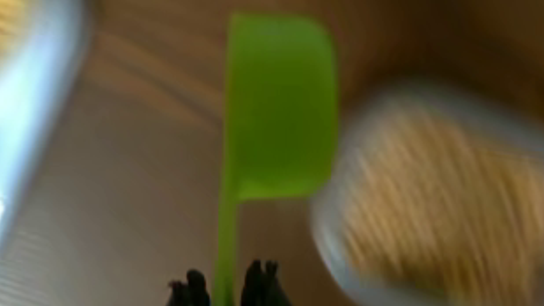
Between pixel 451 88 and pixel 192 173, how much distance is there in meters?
0.18

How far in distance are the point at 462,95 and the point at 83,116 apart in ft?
0.81

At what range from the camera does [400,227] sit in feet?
1.12

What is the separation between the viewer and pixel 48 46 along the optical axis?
286 millimetres

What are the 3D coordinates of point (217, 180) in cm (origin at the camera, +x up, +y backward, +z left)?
(-1.7, -35.7, 3.5)

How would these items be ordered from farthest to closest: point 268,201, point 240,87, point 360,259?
1. point 268,201
2. point 360,259
3. point 240,87

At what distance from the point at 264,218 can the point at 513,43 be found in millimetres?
206

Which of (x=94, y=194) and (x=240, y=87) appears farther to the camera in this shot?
(x=94, y=194)

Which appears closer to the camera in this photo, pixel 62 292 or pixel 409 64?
pixel 62 292

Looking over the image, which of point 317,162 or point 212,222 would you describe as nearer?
point 317,162

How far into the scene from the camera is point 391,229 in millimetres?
340

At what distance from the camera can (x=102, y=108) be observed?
1.084ft

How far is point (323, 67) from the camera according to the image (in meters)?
0.12

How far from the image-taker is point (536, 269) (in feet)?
1.18

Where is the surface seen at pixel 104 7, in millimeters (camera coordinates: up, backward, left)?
(85, -322, 98)

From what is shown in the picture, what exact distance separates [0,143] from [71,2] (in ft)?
0.28

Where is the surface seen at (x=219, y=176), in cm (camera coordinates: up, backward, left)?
(-1.5, -35.7, 3.4)

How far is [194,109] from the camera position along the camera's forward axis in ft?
1.14

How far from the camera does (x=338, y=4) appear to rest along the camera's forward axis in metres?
0.36

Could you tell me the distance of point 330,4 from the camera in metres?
0.36

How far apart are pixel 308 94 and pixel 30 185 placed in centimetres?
25.9

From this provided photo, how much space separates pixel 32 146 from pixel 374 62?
216 mm

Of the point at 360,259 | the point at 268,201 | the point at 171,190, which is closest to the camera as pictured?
the point at 360,259
